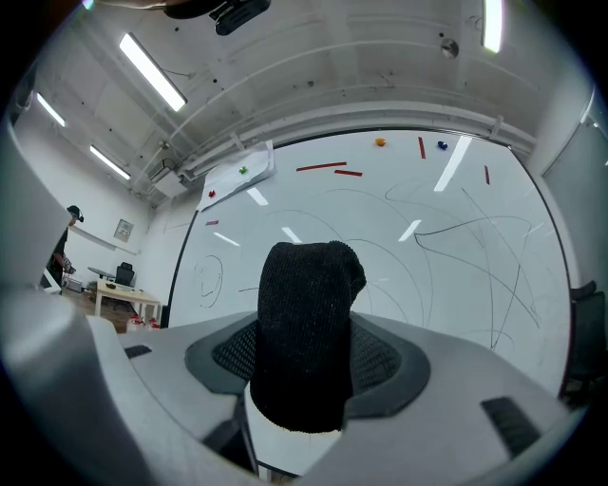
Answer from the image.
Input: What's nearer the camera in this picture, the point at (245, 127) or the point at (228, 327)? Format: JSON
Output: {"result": "point at (228, 327)"}
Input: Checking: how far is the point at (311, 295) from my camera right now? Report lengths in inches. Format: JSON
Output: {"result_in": 3.4}
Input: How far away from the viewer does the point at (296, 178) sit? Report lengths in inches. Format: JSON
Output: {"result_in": 13.7}
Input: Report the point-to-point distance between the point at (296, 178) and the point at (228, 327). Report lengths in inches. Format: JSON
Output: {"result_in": 13.7}
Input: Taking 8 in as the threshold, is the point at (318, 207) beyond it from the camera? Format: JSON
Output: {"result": true}
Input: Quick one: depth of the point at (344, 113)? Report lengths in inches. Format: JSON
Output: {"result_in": 42.9}
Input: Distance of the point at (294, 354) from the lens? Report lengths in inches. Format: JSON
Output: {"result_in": 3.1}
